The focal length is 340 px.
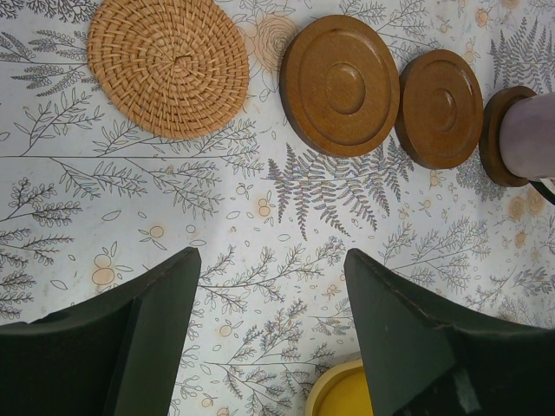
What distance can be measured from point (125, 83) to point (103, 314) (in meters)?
0.171

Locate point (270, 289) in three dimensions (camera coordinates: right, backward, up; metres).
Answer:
(-0.007, -0.262, -0.060)

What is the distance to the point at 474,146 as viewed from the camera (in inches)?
13.09

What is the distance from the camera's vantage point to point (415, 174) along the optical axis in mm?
317

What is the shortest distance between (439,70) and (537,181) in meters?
0.169

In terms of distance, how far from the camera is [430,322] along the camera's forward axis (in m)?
0.071

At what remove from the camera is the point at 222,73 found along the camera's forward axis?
0.228m

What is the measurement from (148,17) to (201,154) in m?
0.089

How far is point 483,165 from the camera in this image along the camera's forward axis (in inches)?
14.08

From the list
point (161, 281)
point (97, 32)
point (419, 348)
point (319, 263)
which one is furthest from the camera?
point (319, 263)

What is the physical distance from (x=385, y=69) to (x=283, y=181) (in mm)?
130

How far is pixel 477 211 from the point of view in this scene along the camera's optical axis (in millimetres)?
360

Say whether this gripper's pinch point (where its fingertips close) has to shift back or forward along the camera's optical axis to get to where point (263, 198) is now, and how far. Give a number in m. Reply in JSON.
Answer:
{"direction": "forward", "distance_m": 0.104}

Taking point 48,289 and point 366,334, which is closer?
point 366,334

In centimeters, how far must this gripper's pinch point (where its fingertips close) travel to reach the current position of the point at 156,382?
6.8

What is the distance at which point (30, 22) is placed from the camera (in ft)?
0.609

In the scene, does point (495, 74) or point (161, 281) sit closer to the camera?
point (161, 281)

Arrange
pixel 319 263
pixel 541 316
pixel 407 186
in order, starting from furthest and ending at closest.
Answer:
1. pixel 541 316
2. pixel 407 186
3. pixel 319 263

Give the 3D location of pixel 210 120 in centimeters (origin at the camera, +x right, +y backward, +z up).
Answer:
(-4.7, -22.7, 6.2)

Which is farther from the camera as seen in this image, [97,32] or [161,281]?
[97,32]

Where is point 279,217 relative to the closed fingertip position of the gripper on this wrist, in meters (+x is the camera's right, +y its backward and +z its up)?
(0.004, -0.111, 0.015)

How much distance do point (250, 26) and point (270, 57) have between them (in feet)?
0.083

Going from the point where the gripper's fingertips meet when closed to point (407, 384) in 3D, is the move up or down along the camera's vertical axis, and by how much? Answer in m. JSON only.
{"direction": "down", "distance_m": 0.023}

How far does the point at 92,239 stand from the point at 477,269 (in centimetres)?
37.3

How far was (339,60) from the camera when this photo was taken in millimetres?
263

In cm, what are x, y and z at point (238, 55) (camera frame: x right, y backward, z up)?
(-2.8, -23.2, 10.9)

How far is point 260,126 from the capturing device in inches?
9.77
